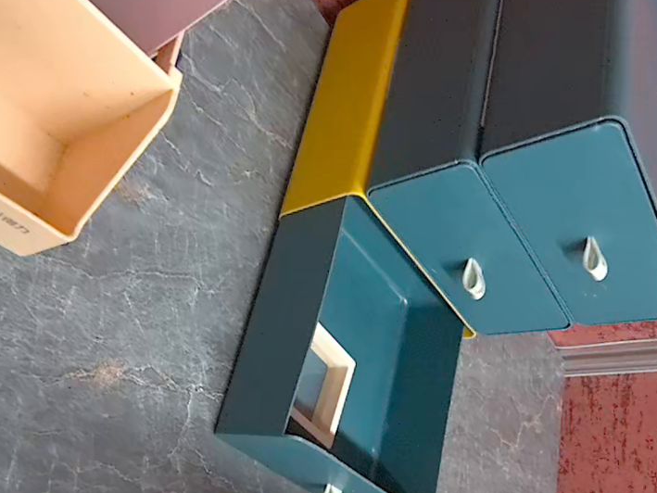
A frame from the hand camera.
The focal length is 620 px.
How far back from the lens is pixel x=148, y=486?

332 millimetres

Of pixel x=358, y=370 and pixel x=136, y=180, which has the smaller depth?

Pixel x=136, y=180

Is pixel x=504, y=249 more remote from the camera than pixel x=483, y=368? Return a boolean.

False

